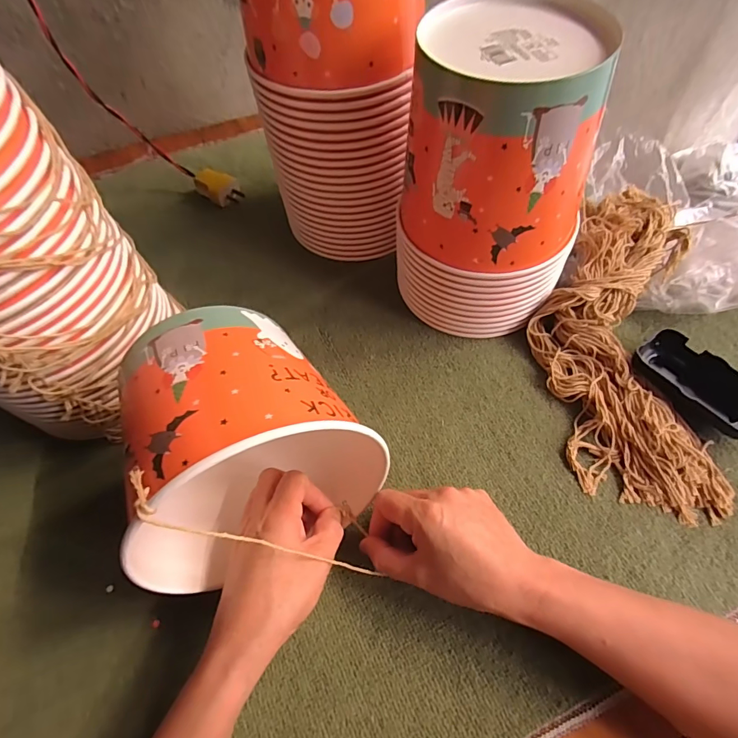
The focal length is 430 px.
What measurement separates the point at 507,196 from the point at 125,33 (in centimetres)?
56.8

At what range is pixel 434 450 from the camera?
364mm

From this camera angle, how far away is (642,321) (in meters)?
0.421

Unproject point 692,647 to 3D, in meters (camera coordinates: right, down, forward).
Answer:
(0.195, 0.168, 0.228)

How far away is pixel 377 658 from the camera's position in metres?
0.280

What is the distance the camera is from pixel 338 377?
16.41 inches

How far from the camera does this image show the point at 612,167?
1.620 ft

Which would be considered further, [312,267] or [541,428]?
[312,267]

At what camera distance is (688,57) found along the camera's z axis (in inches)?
38.07

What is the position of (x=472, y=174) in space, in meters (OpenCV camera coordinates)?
(0.074, -0.132, 0.311)

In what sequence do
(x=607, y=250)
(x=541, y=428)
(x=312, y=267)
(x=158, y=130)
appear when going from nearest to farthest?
(x=541, y=428), (x=607, y=250), (x=312, y=267), (x=158, y=130)

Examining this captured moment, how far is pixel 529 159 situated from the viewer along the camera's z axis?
0.296 metres

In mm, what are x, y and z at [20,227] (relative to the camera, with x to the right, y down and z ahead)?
(-200, -78, 269)

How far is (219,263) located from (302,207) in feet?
0.396

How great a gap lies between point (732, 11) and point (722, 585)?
1.187 metres

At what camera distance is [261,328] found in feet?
1.002

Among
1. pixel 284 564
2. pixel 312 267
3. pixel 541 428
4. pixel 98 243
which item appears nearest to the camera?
pixel 284 564

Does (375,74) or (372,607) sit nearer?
(372,607)

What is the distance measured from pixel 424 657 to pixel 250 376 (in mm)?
227

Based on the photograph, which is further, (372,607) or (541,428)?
(541,428)

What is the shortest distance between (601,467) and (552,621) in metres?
0.146

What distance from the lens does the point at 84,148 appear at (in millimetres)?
663

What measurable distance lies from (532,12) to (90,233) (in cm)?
34.4
